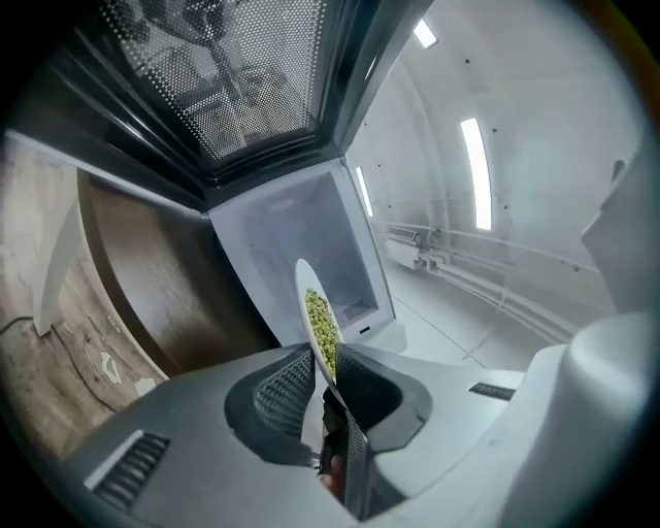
Q1. Distance of the surface at column 340, row 206 from the lens?
A1. 0.8 feet

Q2. Determine whether the surface at column 227, row 254 or the surface at column 386, row 160 is closer to the camera.
A2. the surface at column 227, row 254

Q3. Which one is more in the foreground, the surface at column 188, row 220 or the surface at column 460, row 186?
A3. the surface at column 188, row 220

Q4. Please report the distance between the lens and the surface at column 420, row 337.
A4. 6.0 feet

Q5. Camera-to-surface at column 465, row 317 range?
A5. 5.8 feet

Q6. Now find how far the surface at column 460, row 186 is from the surface at column 465, row 317.
A6. 6.5 feet

